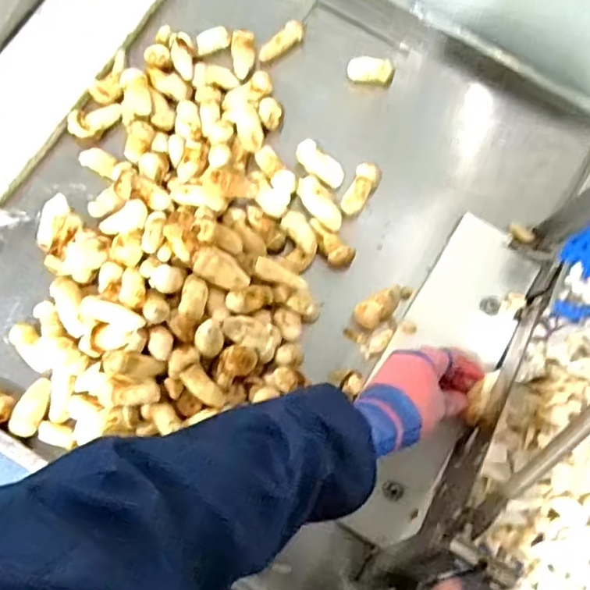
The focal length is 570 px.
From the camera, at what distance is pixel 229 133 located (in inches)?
22.99

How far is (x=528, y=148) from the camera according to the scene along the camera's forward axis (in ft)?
1.98

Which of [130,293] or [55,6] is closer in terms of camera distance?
[130,293]

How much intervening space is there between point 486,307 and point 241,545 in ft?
1.12

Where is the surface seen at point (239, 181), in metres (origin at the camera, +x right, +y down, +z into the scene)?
(-0.053, -0.109, 0.549)

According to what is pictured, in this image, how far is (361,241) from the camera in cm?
59.1

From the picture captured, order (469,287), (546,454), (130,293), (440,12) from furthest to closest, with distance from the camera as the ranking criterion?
(440,12)
(469,287)
(130,293)
(546,454)

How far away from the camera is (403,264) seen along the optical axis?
58.2 centimetres

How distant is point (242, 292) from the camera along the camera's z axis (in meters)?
0.51

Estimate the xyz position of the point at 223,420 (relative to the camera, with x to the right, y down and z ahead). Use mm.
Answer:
(-51, 89, 407)

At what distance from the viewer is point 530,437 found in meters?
0.73

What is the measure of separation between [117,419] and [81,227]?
0.630 ft

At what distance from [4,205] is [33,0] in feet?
0.72

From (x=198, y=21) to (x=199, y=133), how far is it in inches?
5.57

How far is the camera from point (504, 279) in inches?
22.37

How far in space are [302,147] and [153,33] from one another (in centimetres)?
21.1

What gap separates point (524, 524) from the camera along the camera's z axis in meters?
0.71

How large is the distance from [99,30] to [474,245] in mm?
453

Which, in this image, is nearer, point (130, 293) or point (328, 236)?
point (130, 293)

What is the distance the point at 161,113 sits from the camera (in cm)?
59.0

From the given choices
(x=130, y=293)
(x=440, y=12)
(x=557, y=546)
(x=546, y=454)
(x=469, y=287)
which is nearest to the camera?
(x=546, y=454)

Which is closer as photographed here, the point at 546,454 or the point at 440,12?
the point at 546,454

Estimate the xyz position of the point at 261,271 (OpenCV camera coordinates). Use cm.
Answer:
(-3.1, -2.2, 53.5)
